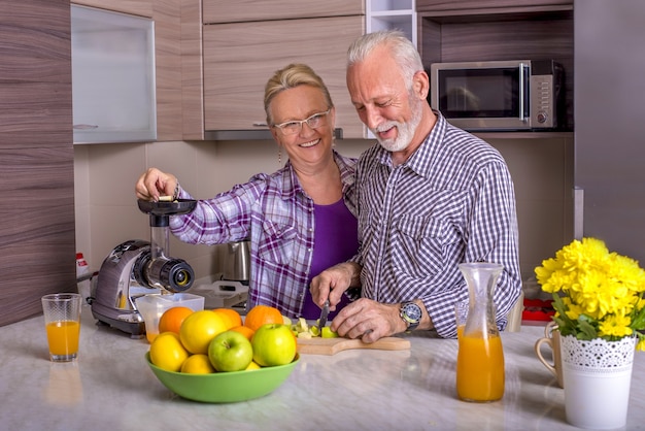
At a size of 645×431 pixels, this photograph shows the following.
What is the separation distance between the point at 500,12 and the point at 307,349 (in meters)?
1.88

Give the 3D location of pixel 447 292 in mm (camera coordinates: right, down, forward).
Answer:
(274, 168, 1994)

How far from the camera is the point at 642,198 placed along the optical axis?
3.00 meters

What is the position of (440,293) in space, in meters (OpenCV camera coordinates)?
(0.26, 0.17, 1.99)

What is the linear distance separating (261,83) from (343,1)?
0.46 metres

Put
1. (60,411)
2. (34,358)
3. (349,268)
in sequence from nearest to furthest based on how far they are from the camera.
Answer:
(60,411) < (34,358) < (349,268)

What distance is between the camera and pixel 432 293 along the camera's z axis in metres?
2.12

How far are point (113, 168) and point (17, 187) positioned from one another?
1.36 metres

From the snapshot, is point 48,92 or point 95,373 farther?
point 48,92

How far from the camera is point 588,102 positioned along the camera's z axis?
9.89 ft

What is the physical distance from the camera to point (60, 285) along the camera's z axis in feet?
7.98

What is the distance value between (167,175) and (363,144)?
1.71 metres

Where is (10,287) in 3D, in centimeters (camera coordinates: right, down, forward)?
(-77, 18, 226)

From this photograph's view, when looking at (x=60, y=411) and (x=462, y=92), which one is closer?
(x=60, y=411)

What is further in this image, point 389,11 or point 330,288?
point 389,11

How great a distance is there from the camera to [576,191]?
3039 millimetres

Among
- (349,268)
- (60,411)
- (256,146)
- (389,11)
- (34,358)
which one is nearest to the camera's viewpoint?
(60,411)

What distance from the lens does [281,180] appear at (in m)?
2.53

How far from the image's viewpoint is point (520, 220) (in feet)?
12.0

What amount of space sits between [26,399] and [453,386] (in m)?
0.76

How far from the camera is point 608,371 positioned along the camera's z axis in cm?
139

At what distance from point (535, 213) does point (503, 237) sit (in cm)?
169

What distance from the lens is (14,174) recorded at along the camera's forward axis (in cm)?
227
